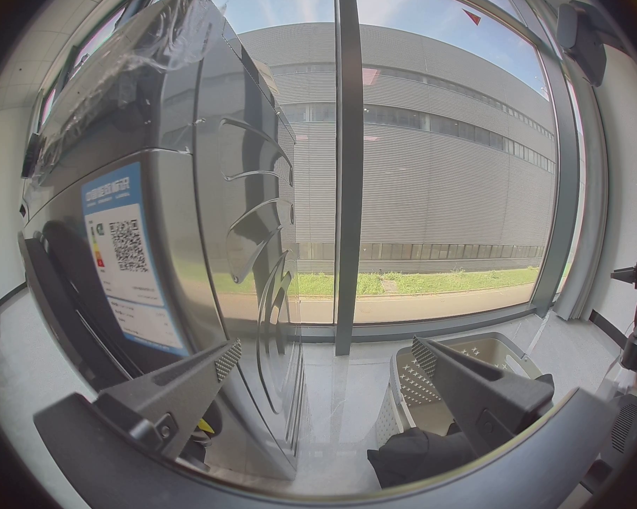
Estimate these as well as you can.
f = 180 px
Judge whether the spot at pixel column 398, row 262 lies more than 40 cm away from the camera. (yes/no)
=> Yes
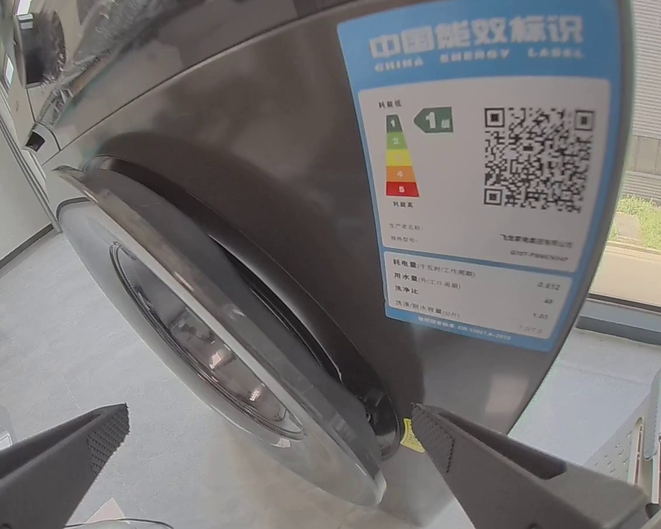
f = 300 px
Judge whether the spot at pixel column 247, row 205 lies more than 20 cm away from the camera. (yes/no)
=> No
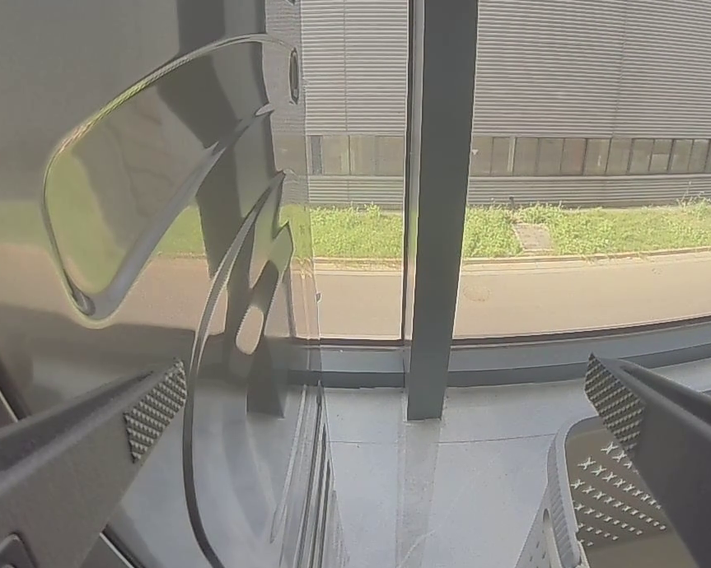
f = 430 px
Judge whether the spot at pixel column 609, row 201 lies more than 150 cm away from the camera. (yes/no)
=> No
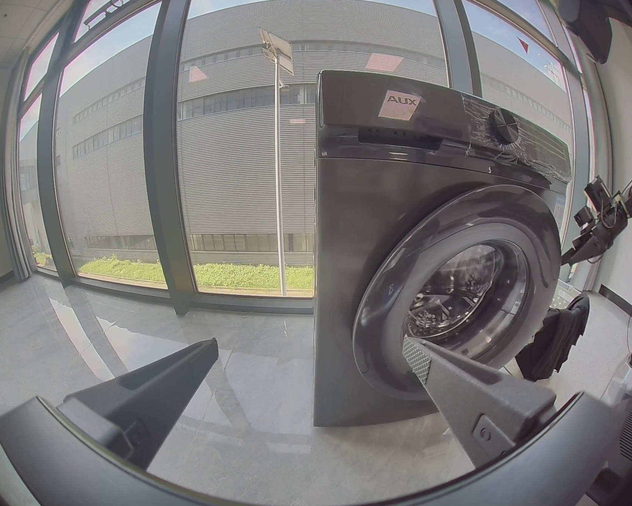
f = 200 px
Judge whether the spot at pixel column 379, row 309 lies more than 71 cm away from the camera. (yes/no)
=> No
